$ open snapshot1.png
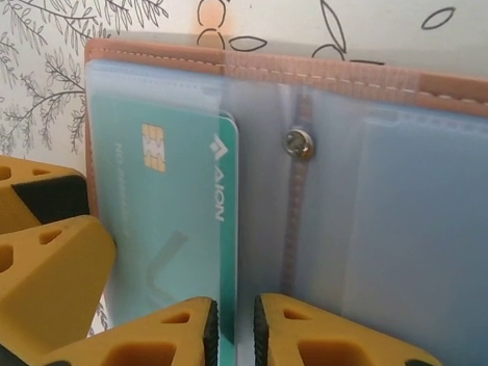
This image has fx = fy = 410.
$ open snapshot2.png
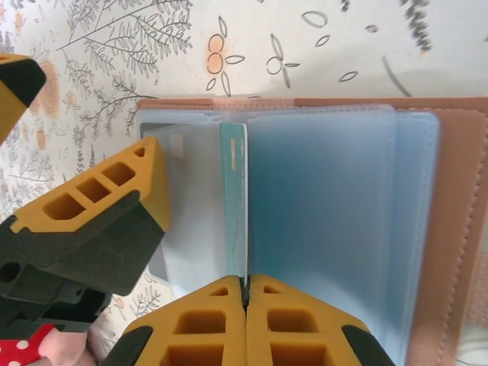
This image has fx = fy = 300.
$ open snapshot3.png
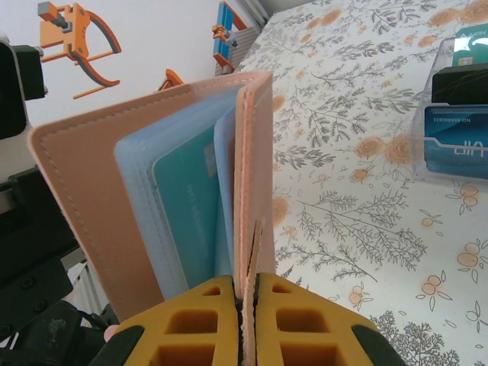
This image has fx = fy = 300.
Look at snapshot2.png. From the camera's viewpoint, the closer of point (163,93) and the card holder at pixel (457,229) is the card holder at pixel (457,229).
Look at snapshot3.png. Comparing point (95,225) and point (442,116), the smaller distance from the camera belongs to point (95,225).
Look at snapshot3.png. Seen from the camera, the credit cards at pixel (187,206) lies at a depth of 0.085 metres.
